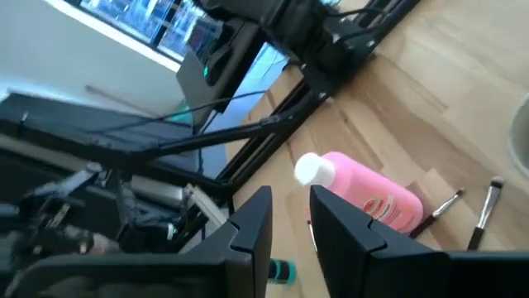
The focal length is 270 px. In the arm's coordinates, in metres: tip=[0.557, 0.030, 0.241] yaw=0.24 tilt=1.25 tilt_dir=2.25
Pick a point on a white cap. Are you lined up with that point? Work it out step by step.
White cap: pixel (315, 173)
Spot straight below the gripper: (504, 280)
Offset right in the image ≈ -0.047 m
Offset up in the image ≈ 0.063 m
Image right, in the arm's axes = (cos(yaw), sin(yaw)) = (cos(0.24), sin(0.24)) = (0.971, 0.238)
Image up, in the arm's axes = (-sin(yaw), cos(yaw)) = (-0.238, 0.971)
Move = offset right * image right + offset up * image up = -0.047 * (0.971, 0.238) + 0.063 * (-0.238, 0.971) = (-0.061, 0.050) m
Goal = tip + move = (0.557, 0.030) + (-0.061, 0.050) = (0.496, 0.080) m
Distance to move = sqrt((-0.061)^2 + 0.050^2) = 0.079 m
Lined up (within 0.02 m)? 0.079 >= 0.02, so no
